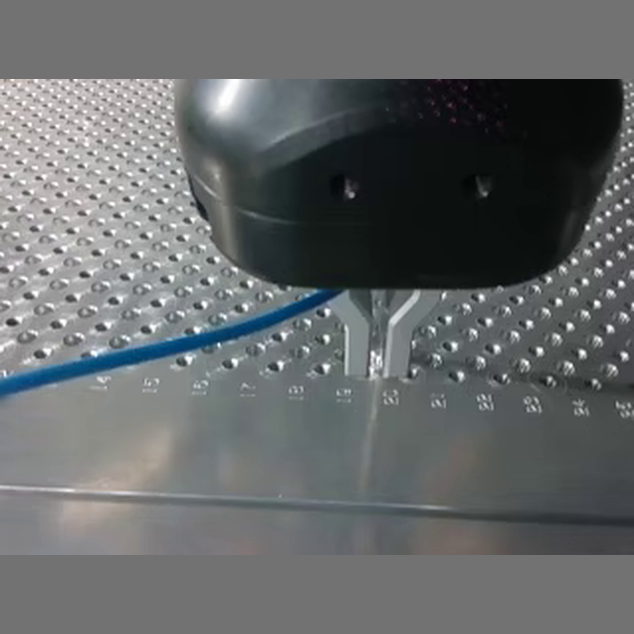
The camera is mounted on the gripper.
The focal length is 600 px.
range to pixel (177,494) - 209 mm
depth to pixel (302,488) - 213 mm
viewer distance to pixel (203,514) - 203 mm
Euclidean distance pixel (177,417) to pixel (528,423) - 141 mm
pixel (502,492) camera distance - 216 mm
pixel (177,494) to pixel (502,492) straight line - 116 mm
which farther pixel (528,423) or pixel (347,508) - Pixel (528,423)
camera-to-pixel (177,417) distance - 237 mm
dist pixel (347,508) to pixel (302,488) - 18 mm
